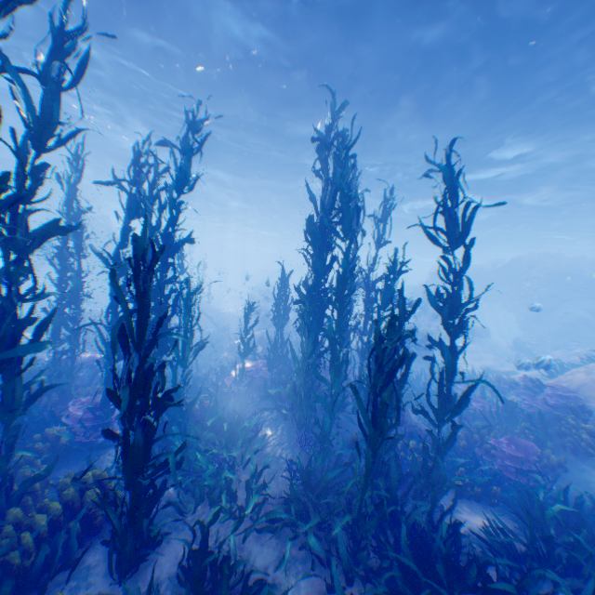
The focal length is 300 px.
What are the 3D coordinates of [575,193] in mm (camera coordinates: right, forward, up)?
(18909, 20203, 7040)

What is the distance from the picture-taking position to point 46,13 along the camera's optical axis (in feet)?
32.9

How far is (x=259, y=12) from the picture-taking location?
917cm

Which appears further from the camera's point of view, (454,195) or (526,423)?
(526,423)

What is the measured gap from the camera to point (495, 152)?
16.0 m

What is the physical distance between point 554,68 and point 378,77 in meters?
5.80

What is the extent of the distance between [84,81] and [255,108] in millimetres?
7724

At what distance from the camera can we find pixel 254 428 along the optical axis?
7566mm

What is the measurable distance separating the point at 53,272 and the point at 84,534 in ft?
102

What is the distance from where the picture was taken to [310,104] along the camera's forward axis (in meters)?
13.5

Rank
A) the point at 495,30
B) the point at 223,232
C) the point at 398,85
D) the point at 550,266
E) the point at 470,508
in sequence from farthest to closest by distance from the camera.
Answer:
the point at 223,232, the point at 550,266, the point at 398,85, the point at 495,30, the point at 470,508

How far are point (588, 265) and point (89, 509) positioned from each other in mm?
34141

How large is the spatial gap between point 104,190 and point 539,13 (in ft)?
119

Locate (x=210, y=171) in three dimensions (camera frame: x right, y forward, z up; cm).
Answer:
(-675, 2309, 978)

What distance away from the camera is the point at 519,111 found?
12.5 meters

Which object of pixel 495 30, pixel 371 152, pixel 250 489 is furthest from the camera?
pixel 371 152

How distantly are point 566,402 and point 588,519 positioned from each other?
205 inches

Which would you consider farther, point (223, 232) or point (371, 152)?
point (223, 232)

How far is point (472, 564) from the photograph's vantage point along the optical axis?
159 inches

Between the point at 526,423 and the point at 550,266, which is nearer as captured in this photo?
the point at 526,423

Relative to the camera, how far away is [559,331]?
24.2m

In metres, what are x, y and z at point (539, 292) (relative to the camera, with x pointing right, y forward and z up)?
(20.69, 25.42, 0.44)

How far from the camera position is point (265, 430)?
7648 millimetres
